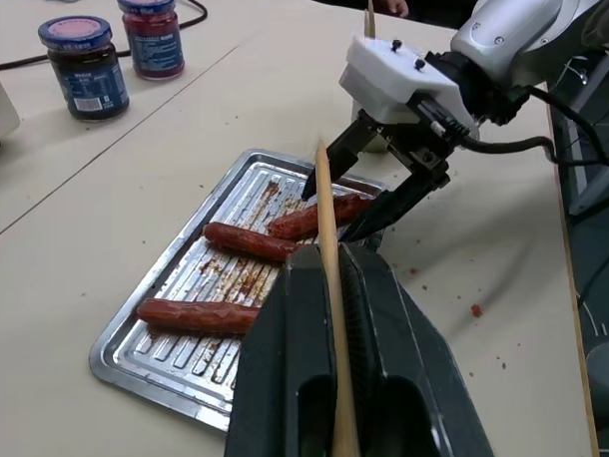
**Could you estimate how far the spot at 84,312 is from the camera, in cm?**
About 24.0 centimetres.

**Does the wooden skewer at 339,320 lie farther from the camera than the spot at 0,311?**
nope

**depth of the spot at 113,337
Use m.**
0.225 metres or so.

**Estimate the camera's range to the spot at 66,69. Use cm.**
Looks like 34.9 centimetres.

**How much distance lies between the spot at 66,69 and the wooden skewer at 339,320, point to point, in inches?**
roughly 15.2 inches

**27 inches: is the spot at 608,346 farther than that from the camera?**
nope

